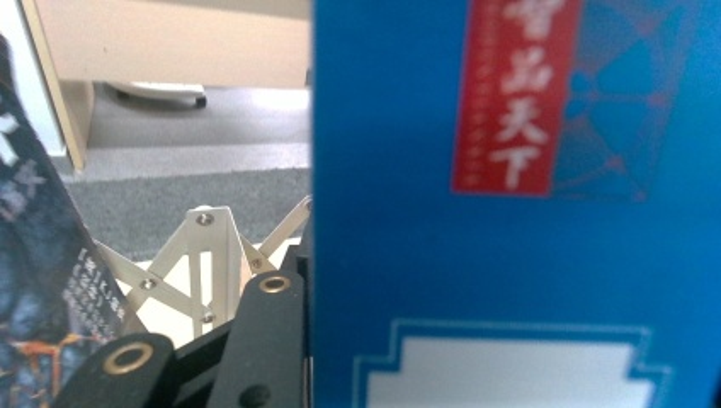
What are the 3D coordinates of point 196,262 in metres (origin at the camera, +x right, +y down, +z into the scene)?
(-0.103, 0.038, 0.231)

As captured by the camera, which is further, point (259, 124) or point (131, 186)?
point (259, 124)

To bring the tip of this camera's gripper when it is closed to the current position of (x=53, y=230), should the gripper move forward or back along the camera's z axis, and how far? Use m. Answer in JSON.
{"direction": "forward", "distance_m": 0.043}

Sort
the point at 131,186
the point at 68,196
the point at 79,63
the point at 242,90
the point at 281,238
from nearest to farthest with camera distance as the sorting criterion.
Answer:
the point at 68,196 < the point at 281,238 < the point at 79,63 < the point at 131,186 < the point at 242,90

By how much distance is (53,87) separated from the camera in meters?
1.118

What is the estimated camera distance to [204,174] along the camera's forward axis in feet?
4.805

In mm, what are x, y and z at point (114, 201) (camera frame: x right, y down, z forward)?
(-836, -6, 1246)

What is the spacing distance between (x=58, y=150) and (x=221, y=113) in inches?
29.41

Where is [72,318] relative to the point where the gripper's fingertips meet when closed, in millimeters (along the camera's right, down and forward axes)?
(-138, 45, 49)

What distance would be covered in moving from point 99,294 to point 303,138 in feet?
5.599

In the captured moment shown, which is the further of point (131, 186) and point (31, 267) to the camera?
point (131, 186)

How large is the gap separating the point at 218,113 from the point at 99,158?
23.93 inches

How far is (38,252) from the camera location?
144 mm

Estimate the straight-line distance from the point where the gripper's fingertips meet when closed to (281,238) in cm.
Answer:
16.2

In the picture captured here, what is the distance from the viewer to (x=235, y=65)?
1302 mm

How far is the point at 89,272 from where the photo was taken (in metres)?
0.180

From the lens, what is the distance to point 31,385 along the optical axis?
131mm

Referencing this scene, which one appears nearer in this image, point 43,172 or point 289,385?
point 289,385

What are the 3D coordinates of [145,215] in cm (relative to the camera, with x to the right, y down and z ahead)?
(-72.1, 4.0, 123.0)

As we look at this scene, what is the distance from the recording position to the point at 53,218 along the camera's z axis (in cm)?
15.6

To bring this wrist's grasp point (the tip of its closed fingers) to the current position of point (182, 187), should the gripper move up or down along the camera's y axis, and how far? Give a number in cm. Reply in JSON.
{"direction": "up", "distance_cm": 6.4}

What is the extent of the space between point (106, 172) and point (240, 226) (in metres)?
0.549

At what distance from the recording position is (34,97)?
3.662 ft

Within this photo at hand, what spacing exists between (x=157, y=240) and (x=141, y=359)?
1265mm

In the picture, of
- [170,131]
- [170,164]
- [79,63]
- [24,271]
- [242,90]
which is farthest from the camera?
[242,90]

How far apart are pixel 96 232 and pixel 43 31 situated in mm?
583

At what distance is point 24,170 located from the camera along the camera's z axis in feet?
0.462
